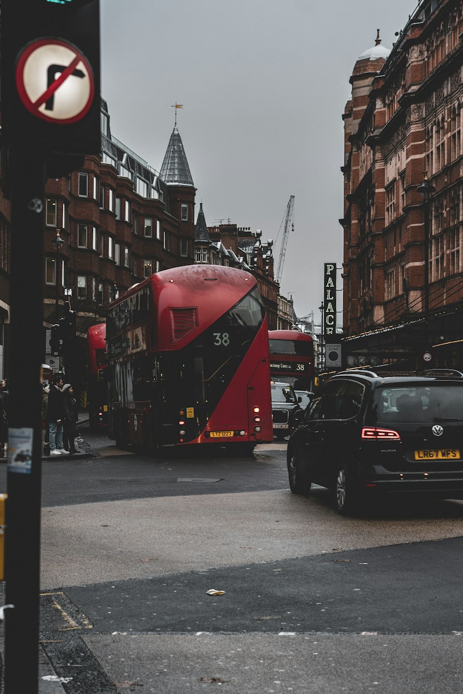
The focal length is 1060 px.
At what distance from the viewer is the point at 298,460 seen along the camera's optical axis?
15435 mm

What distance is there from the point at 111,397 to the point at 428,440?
19252 mm

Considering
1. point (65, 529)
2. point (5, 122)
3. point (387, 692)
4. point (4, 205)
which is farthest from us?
point (4, 205)

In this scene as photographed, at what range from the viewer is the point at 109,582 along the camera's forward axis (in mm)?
8393

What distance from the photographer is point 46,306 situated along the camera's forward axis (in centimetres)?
6866

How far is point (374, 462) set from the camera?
12264mm

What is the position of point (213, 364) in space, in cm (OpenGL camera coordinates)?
(-40, -39, -2383)

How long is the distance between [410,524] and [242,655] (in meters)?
6.44

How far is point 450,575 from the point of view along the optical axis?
8.69 metres

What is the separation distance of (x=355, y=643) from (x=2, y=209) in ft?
162

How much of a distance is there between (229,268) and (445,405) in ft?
44.2

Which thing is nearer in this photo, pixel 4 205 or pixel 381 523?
pixel 381 523

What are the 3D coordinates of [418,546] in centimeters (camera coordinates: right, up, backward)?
(182, -194, -1035)

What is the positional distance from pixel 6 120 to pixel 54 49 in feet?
0.93

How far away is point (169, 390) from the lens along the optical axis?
2389 centimetres

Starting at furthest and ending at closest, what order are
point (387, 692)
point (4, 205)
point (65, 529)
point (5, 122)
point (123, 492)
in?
1. point (4, 205)
2. point (123, 492)
3. point (65, 529)
4. point (387, 692)
5. point (5, 122)

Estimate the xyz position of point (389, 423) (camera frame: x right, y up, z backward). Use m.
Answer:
(1.85, -0.90, -12.44)

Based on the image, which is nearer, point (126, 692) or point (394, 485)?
point (126, 692)

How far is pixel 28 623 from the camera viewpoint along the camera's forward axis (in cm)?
330

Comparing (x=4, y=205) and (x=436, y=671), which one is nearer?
(x=436, y=671)

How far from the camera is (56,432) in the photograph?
25809mm

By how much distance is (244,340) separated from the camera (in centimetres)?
2395

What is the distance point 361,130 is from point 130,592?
234 ft
